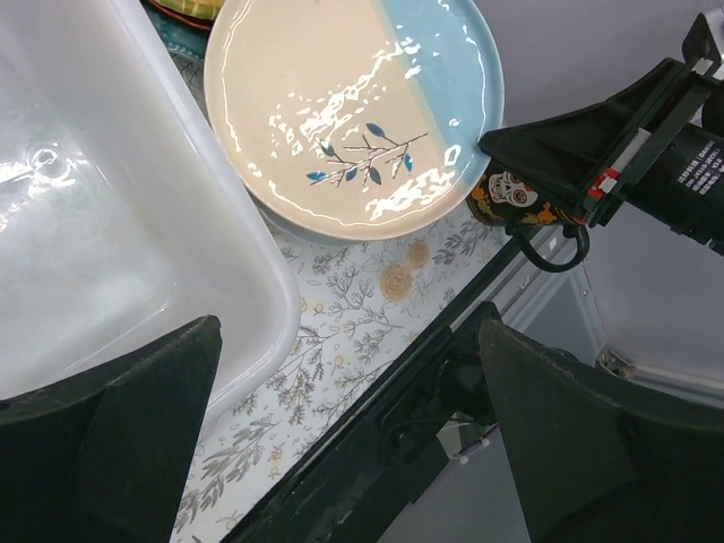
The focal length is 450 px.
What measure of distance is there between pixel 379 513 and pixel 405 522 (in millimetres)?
42

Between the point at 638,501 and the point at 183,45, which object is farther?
the point at 183,45

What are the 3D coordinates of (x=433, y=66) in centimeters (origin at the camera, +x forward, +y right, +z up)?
(30.8, 5.6, 14.6)

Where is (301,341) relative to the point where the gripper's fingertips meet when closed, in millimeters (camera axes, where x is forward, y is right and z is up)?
(239, -44, -39)

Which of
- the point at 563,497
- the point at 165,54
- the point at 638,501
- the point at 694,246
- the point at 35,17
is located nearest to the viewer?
the point at 638,501

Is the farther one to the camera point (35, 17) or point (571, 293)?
point (571, 293)

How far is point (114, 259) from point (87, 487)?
257 mm

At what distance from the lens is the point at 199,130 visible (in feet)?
0.688

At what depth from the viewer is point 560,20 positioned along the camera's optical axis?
1.456ft

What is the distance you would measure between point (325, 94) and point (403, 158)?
69mm

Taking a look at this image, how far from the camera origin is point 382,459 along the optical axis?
443mm

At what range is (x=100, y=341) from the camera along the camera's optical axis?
0.980ft

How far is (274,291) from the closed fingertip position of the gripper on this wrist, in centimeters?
9.6

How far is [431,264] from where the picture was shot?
1.536 ft

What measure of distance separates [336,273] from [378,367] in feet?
0.346

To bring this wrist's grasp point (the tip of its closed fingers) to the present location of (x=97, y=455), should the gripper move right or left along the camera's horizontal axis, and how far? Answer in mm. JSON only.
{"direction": "left", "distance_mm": 45}

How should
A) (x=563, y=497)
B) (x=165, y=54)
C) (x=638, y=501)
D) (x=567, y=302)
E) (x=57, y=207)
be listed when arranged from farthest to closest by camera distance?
(x=567, y=302) > (x=57, y=207) > (x=165, y=54) > (x=563, y=497) > (x=638, y=501)

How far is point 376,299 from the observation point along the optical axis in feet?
1.414

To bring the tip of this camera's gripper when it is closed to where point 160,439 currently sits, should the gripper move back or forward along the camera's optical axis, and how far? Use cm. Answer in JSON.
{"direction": "back", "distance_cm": 4.4}

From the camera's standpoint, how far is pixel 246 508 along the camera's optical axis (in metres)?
0.368

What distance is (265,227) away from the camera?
0.233 metres

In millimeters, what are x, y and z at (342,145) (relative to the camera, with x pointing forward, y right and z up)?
(303, -7, 89)

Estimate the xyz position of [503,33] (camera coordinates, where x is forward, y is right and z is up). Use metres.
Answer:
(0.486, 0.167, 0.268)

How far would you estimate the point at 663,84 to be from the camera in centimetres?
26.3

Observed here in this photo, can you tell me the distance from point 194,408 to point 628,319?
680 mm

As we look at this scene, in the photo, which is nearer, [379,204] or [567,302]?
[379,204]
